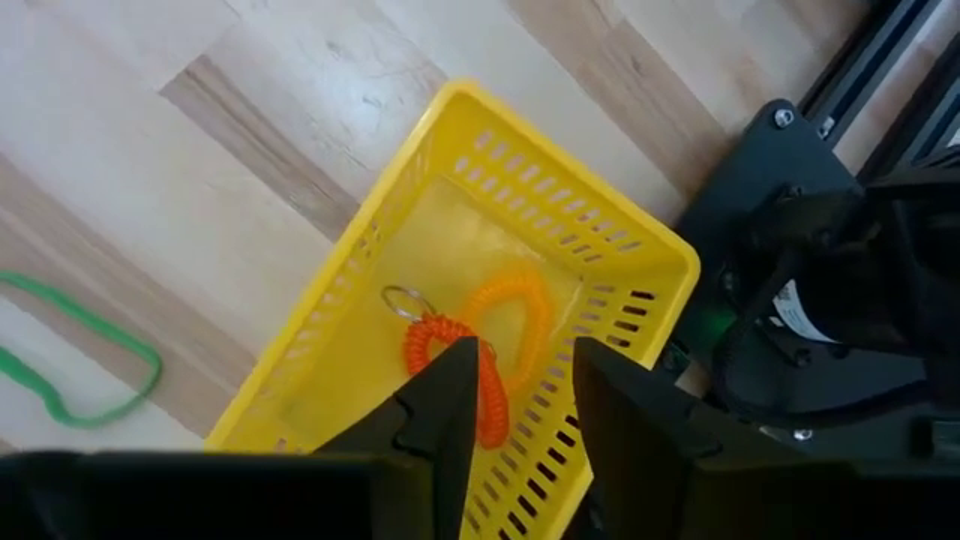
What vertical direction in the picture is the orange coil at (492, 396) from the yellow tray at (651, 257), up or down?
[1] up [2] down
[2] down
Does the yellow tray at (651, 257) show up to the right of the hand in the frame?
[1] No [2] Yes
[2] Yes
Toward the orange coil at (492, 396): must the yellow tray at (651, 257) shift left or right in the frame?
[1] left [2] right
[1] left
